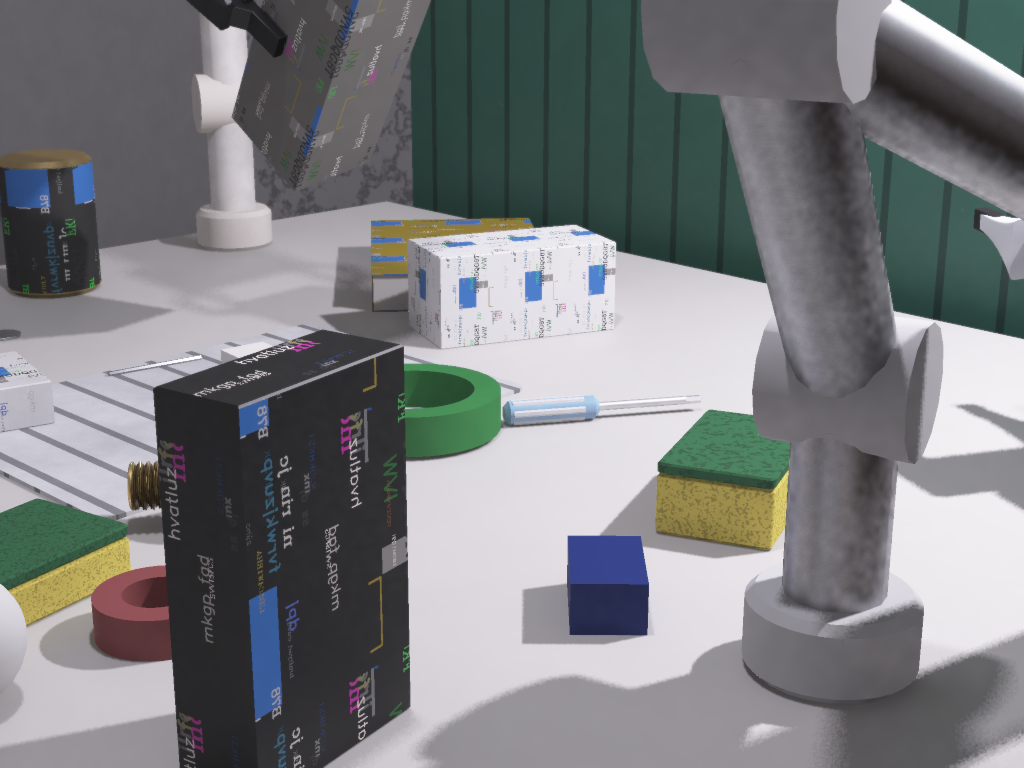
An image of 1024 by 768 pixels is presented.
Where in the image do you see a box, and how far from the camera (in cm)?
(286, 551), 54.0 cm

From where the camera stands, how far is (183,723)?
1.848 feet

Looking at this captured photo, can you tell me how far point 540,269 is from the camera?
1127 millimetres

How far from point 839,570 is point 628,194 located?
2.872 feet

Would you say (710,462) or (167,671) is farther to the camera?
(710,462)

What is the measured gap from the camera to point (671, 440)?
3.050 ft

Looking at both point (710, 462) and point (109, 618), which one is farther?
point (710, 462)

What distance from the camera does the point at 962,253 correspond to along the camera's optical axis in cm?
121.7

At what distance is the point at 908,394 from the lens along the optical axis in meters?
0.583

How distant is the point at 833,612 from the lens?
62.8cm

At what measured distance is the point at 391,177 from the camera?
4.604 metres

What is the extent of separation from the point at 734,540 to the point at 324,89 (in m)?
0.423

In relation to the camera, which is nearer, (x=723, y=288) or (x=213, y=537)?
(x=213, y=537)

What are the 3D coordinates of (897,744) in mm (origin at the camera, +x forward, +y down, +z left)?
(597, 139, -148)

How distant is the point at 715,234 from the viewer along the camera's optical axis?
139.4cm

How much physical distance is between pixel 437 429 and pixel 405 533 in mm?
294

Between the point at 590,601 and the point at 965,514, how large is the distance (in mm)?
249

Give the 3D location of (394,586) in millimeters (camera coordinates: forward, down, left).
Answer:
(599, 78, 45)
